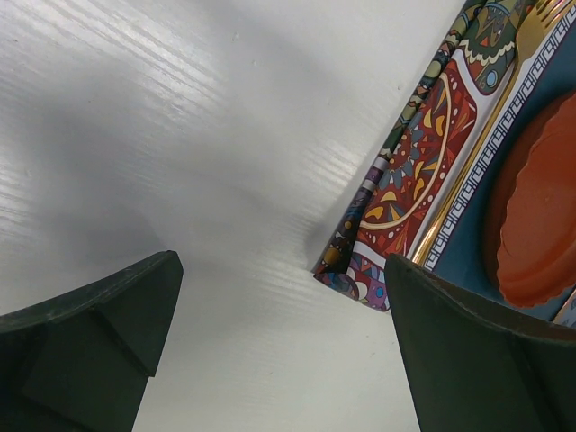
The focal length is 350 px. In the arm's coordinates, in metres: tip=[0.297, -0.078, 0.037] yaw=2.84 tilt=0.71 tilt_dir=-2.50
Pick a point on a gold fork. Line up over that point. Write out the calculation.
Gold fork: pixel (541, 20)
Going straight down, the gripper lands at: (256, 233)
Gap right in the picture: about 0.181 m
Gap up in the picture: about 0.109 m
Picture right, in the arm's axes = (cos(yaw), sin(yaw)) = (cos(2.84), sin(2.84)) = (-0.955, 0.297)
Picture up, in the arm's axes = (-sin(yaw), cos(yaw)) = (-0.297, -0.955)
Move = gap right * picture right + gap up * picture up = 0.181 * (-0.955, 0.297) + 0.109 * (-0.297, -0.955) = (-0.205, -0.050) m
Target = tip + move = (0.297, -0.078) + (-0.205, -0.050) = (0.092, -0.128) m
Distance to move = sqrt((-0.205)^2 + (-0.050)^2) = 0.211 m
Already lined up (within 0.02 m)? 0.211 >= 0.02, so no
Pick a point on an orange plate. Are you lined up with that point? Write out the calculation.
Orange plate: pixel (536, 247)
Going straight down, the gripper lands at: (256, 233)
Gap right in the picture: about 0.248 m
Gap up in the picture: about -0.055 m
Picture right, in the arm's axes = (cos(yaw), sin(yaw)) = (cos(2.84), sin(2.84)) = (-0.955, 0.297)
Picture up, in the arm's axes = (-sin(yaw), cos(yaw)) = (-0.297, -0.955)
Move = gap right * picture right + gap up * picture up = 0.248 * (-0.955, 0.297) + (-0.055) * (-0.297, -0.955) = (-0.221, 0.126) m
Target = tip + move = (0.297, -0.078) + (-0.221, 0.126) = (0.076, 0.048) m
Distance to move = sqrt((-0.221)^2 + 0.126^2) = 0.254 m
Lined up (within 0.02 m)? 0.254 >= 0.02, so no
